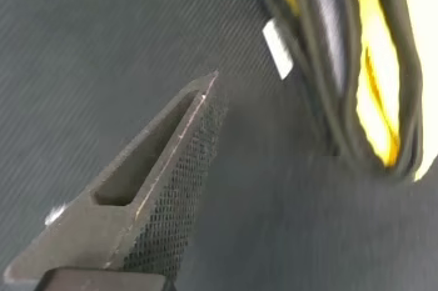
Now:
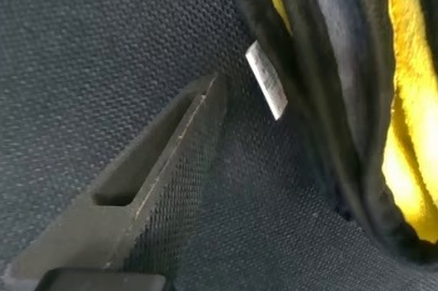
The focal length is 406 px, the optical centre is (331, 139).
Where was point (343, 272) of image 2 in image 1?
[331, 207]
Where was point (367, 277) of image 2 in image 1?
[350, 215]
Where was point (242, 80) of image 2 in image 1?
[259, 51]
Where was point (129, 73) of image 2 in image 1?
[183, 38]
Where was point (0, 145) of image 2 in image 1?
[99, 78]
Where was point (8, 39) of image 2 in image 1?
[109, 9]
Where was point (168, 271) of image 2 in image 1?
on the gripper
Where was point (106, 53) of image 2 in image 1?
[170, 23]
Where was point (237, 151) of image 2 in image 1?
[254, 102]
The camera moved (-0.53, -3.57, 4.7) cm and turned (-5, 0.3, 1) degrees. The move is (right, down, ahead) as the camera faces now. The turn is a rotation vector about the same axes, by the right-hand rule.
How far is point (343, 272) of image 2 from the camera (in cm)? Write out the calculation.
In image 1: (331, 207)
Lens distortion: small
Corrected for the turn = (331, 207) rotated by (5, -0.3, -1) degrees = (330, 171)
Disparity in y = 171 - 272 = -101 px
Pixels from centre = 171 - 139 = 32 px
Depth = (focal length * move down - pixels from centre * move ahead) / disparity = (406 * (-3.57) - 32 * 4.7) / (-101) = (-1449.42 - 150.4) / (-101) = -1599.82 / (-101) = 15.8 cm
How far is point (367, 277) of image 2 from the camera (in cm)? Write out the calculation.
In image 1: (350, 215)
Lens distortion: small
Corrected for the turn = (350, 215) rotated by (5, -0.3, -1) degrees = (349, 178)
Disparity in y = 178 - 277 = -99 px
Pixels from centre = 178 - 139 = 39 px
Depth = (focal length * move down - pixels from centre * move ahead) / disparity = (406 * (-3.57) - 39 * 4.7) / (-99) = (-1449.42 - 183.3) / (-99) = -1632.72 / (-99) = 16.5 cm
